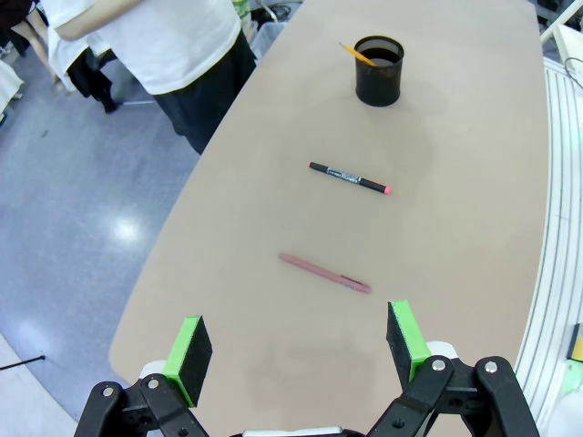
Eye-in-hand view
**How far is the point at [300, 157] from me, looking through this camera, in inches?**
21.2

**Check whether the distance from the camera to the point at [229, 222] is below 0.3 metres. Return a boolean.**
False

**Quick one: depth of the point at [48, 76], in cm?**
260.0

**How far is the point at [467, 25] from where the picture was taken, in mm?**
590

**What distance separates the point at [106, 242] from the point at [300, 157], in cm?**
160.5

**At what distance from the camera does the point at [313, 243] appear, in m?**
0.485

